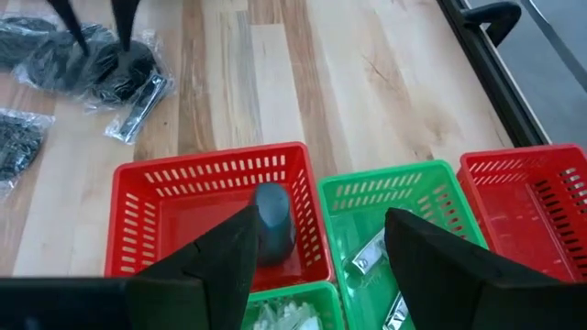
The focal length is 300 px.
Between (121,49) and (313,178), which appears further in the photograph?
(121,49)

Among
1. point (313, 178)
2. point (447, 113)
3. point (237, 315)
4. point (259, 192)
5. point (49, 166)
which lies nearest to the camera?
point (237, 315)

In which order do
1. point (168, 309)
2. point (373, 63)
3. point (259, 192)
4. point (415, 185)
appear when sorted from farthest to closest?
point (373, 63), point (415, 185), point (259, 192), point (168, 309)

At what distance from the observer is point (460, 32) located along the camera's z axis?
1.254 ft

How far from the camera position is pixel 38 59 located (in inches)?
12.84

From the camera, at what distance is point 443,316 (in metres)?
0.071

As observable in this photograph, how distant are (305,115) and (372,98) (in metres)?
0.082

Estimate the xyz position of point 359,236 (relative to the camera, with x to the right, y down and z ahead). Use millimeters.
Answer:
(59, 64, 269)

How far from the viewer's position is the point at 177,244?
0.854ft

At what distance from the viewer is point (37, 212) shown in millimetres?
267

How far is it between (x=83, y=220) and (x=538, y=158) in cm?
41.4

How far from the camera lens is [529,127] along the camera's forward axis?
1.022ft

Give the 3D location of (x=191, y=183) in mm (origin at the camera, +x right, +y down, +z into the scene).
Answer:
(-92, 15, 263)

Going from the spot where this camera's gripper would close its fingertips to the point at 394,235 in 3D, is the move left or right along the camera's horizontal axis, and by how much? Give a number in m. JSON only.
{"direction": "right", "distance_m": 0.022}

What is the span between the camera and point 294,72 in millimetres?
351

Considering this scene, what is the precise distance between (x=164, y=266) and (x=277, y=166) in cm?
20.2

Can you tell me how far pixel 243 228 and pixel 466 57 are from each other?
405 mm

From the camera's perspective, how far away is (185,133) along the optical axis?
31.0 cm

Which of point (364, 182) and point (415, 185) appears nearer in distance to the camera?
point (364, 182)

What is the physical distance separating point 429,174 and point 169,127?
25.9 centimetres

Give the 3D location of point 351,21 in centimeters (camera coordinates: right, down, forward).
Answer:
(7.7, -19.4, 39.5)

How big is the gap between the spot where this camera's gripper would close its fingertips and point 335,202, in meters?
0.152

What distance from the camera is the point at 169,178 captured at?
0.826 ft

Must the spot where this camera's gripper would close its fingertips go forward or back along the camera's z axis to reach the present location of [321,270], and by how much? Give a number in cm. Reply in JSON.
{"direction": "forward", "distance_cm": 10.6}

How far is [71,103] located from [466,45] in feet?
1.555

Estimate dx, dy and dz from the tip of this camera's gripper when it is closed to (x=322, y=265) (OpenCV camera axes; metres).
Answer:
(0.010, 0.053, 0.104)

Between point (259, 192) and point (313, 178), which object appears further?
point (313, 178)
